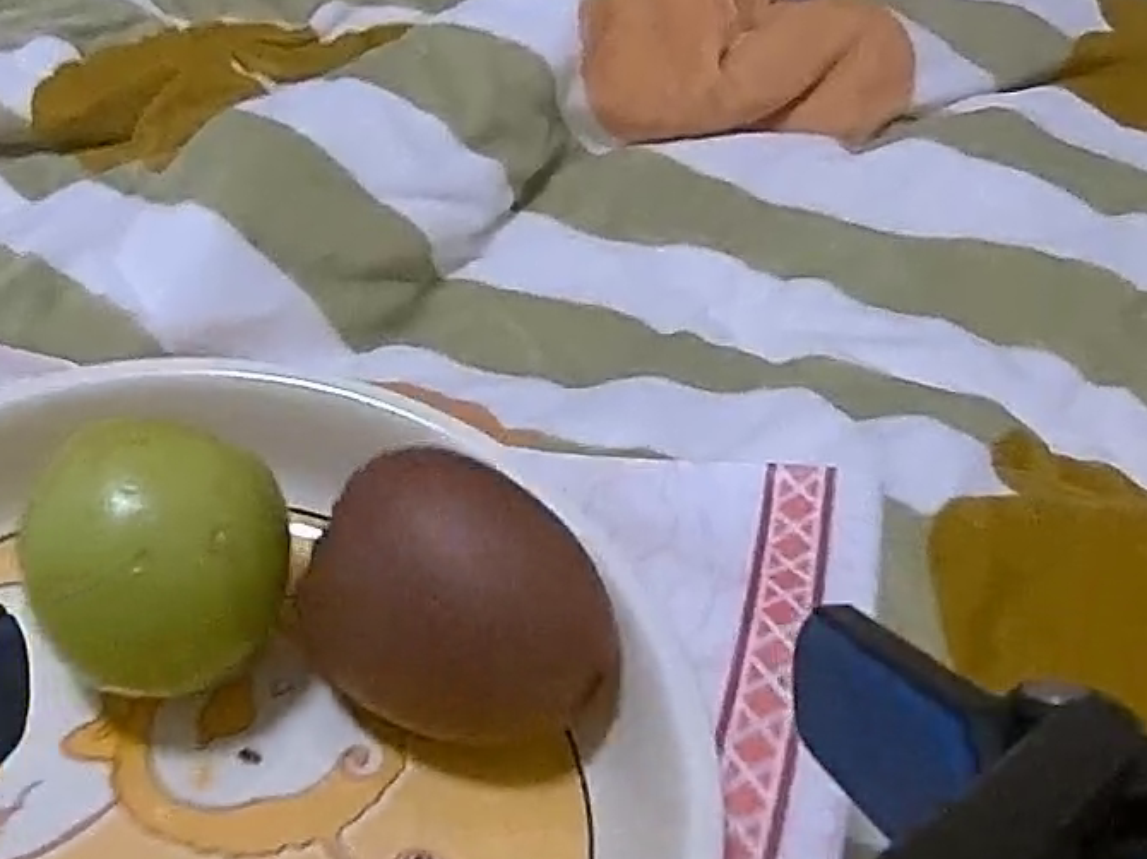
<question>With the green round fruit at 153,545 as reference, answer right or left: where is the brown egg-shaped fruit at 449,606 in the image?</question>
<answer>right</answer>
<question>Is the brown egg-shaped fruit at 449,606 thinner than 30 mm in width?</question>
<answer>no</answer>
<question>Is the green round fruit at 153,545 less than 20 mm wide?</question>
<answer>no</answer>
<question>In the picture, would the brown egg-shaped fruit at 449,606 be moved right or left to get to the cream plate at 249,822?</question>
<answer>left</answer>
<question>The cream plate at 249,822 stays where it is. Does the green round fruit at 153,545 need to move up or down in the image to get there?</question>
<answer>down</answer>
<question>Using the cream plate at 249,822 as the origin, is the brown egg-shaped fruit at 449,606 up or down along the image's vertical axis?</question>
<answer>up</answer>
